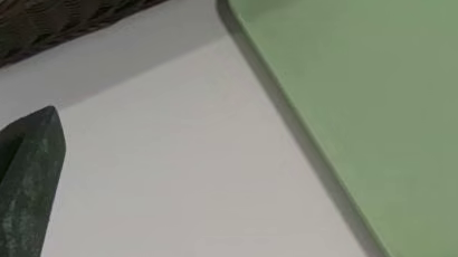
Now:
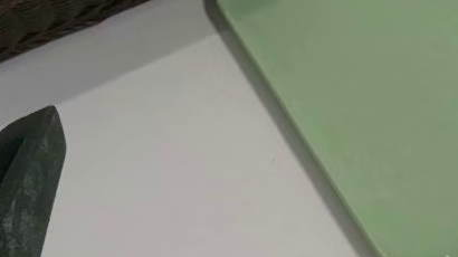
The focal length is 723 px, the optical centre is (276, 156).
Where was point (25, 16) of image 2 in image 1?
[39, 17]
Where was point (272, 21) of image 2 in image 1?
[284, 24]
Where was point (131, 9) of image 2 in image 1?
[144, 11]
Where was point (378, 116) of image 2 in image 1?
[388, 119]
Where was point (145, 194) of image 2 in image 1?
[157, 195]
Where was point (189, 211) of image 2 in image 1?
[200, 212]
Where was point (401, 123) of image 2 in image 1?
[412, 126]
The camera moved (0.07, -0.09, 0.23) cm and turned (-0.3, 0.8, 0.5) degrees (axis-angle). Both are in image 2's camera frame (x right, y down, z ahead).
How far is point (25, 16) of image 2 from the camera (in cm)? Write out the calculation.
In image 1: (39, 17)
Lens distortion: small
Corrected for the turn = (39, 17) rotated by (0.3, -0.8, -0.5) degrees = (26, 15)
Disparity in x = 26 − 25 = 1 px, too small to triangulate
Depth ≈ 44.0 cm
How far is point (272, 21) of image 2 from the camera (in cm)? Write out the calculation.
In image 1: (284, 24)
Lens distortion: small
Corrected for the turn = (284, 24) rotated by (0.3, -0.8, -0.5) degrees = (273, 20)
Disparity in x = 273 − 272 = 1 px, too small to triangulate
Depth ≈ 50.0 cm
